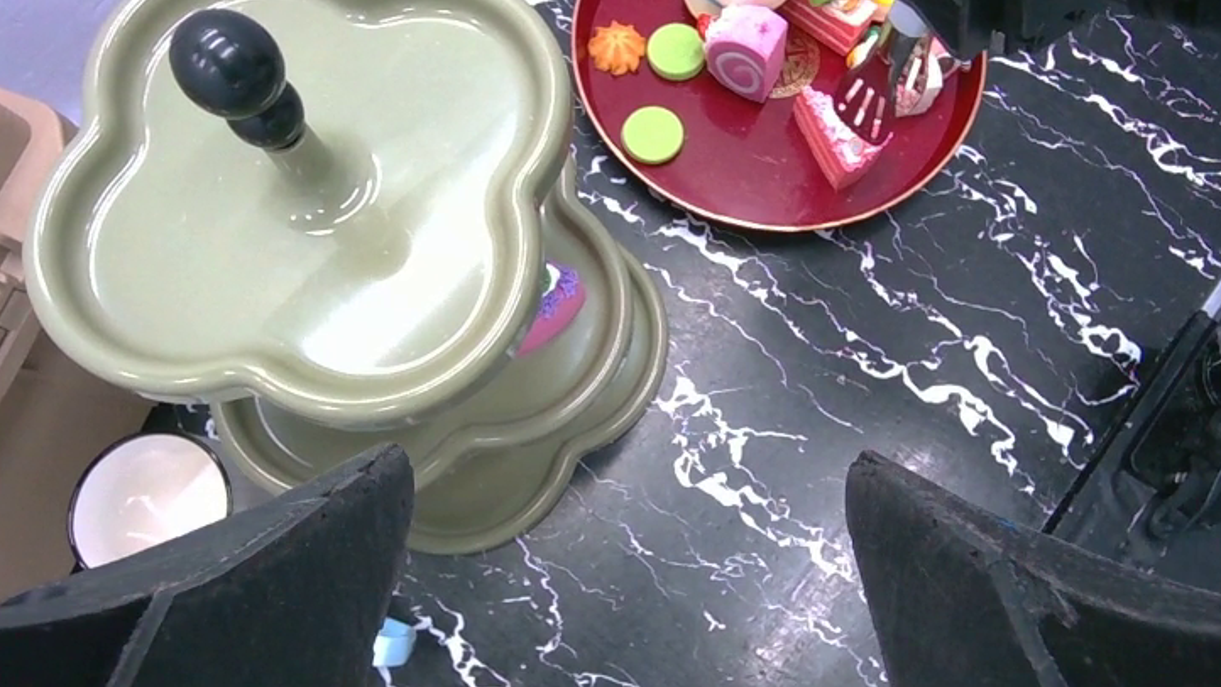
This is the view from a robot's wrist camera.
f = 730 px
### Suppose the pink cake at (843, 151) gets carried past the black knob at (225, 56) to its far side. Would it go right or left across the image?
left

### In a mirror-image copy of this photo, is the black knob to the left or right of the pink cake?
right

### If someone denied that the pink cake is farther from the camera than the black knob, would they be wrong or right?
wrong

